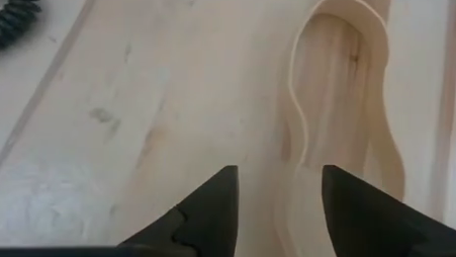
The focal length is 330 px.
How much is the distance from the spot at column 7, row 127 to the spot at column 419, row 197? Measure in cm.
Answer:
16.7 cm
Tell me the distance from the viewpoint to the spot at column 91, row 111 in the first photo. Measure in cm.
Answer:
12.7 cm
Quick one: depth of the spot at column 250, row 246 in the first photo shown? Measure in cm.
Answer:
12.3 cm
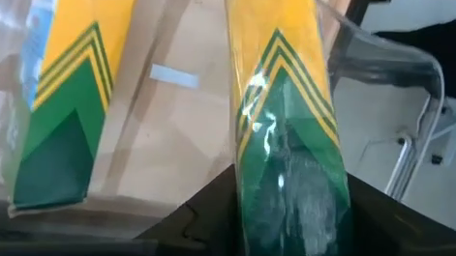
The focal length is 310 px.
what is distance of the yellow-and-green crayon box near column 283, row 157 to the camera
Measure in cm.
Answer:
7.3 cm
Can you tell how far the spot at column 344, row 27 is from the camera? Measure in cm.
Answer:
26.6 cm
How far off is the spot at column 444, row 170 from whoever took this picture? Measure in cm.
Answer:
187.4 cm
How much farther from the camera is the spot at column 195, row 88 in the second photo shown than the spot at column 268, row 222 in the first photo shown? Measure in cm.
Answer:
10.4 cm
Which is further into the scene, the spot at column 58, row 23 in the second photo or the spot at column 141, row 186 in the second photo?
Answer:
the spot at column 141, row 186 in the second photo
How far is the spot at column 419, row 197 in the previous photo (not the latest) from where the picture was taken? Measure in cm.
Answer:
14.0 cm
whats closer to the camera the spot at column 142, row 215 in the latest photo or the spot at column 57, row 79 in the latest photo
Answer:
the spot at column 57, row 79 in the latest photo
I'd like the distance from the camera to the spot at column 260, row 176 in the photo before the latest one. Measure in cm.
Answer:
13.1 cm
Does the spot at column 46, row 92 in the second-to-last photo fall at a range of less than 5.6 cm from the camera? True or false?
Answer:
false
